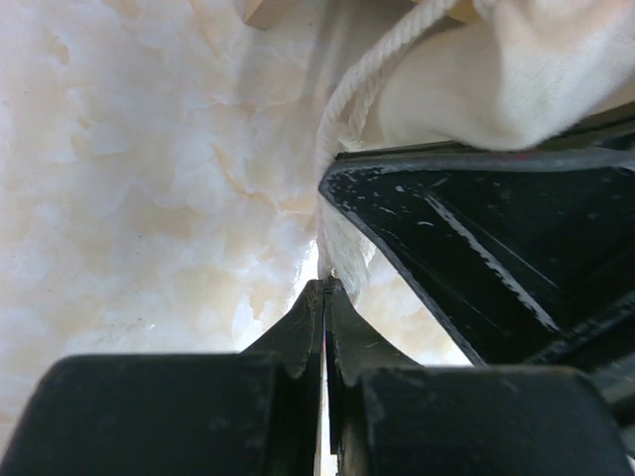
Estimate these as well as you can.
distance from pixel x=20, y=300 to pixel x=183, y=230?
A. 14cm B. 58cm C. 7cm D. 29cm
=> C
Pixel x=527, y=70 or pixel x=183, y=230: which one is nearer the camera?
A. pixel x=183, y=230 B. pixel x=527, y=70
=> B
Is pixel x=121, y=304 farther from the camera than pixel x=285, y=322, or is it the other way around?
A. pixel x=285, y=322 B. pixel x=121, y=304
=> B
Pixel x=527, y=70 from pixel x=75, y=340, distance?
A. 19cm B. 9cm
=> A
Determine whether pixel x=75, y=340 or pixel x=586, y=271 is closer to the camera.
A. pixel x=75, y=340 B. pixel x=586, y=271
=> B
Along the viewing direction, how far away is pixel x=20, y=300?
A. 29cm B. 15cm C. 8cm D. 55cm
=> B
